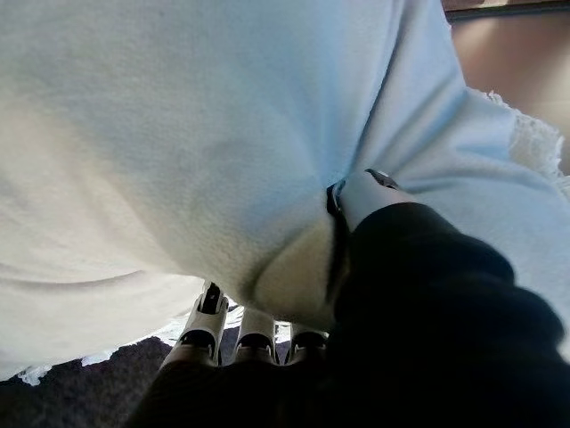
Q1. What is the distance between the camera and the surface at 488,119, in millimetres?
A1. 130 mm.

